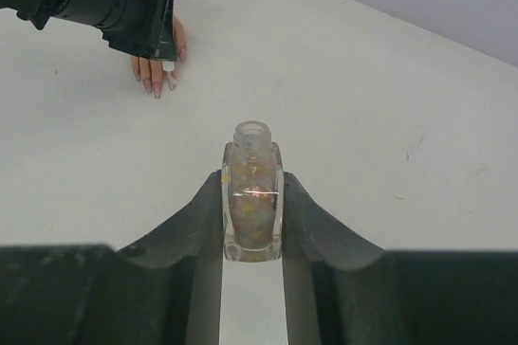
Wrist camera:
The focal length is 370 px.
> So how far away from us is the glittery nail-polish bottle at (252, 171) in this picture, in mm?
121 mm.
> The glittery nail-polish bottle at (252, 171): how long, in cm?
4.7 cm, roughly.
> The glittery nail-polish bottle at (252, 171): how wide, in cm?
It's about 1.9 cm across.
